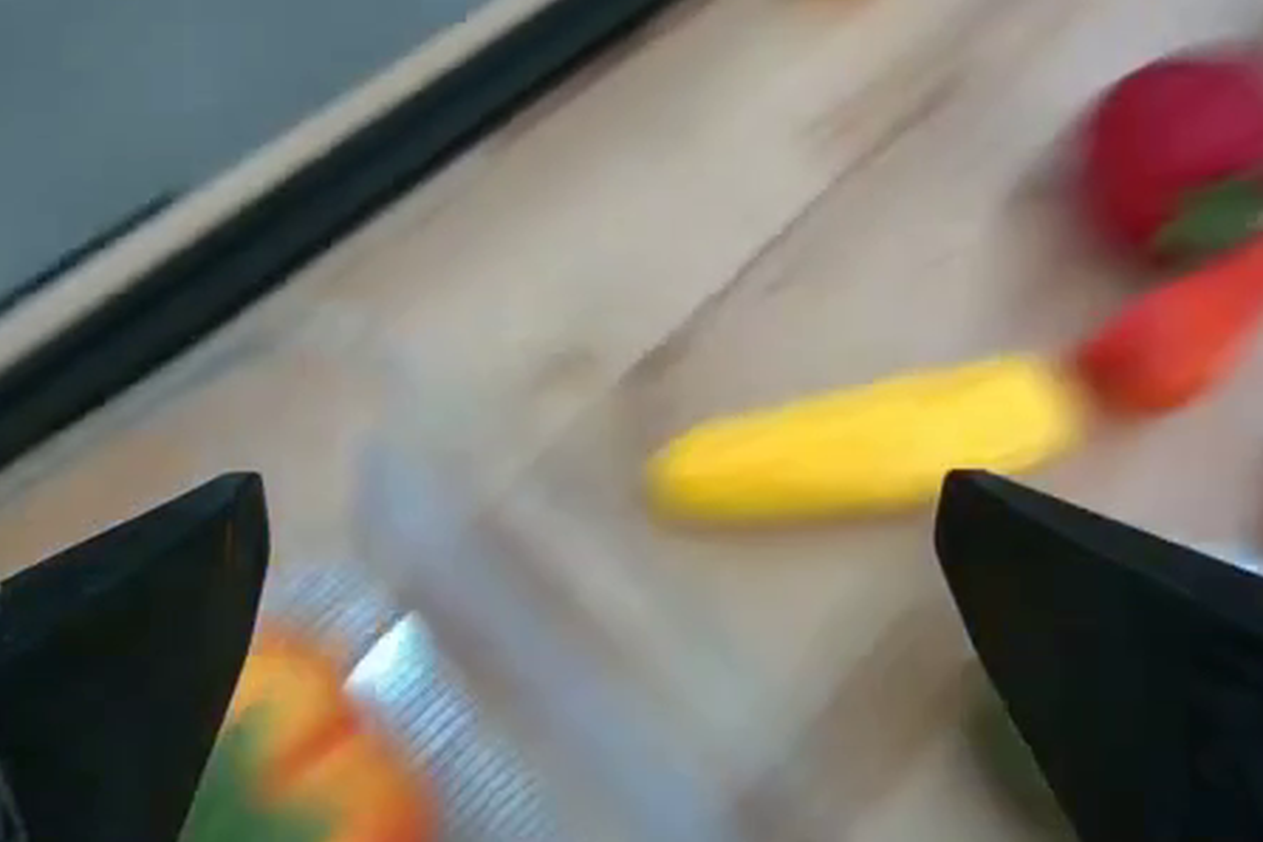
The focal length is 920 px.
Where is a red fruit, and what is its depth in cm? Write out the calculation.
Pixel: (1193, 162)
Edge pixels: (1189, 55), (1189, 258)
Apparent size = 258 - 55 = 203 px
Physical size: about 6.8 cm
Distance from the camera = focal length * physical size / apparent size = 920 * 6.8 / 203 = 30.8 cm
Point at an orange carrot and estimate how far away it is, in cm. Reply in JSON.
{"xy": [1168, 348], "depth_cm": 27.5}
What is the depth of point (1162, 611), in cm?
7.4
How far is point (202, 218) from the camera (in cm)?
28.7
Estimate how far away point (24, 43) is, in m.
1.280
